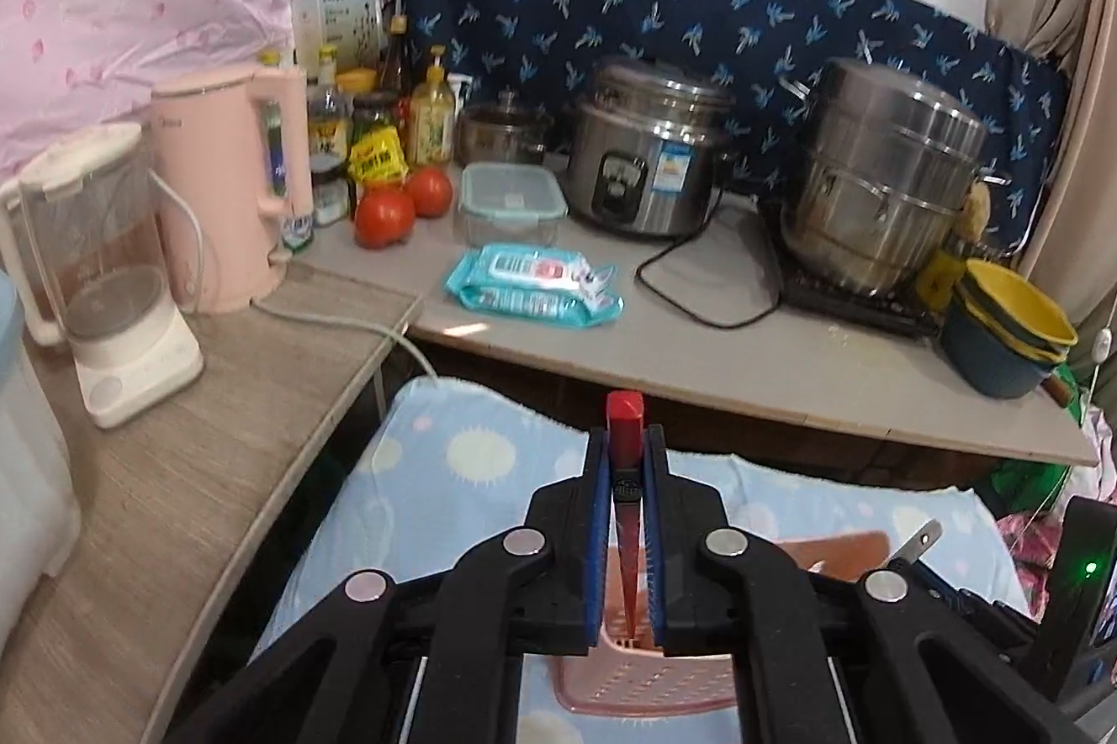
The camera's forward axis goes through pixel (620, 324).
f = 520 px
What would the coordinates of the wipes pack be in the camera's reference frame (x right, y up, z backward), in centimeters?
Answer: -14.1, 3.1, -57.0
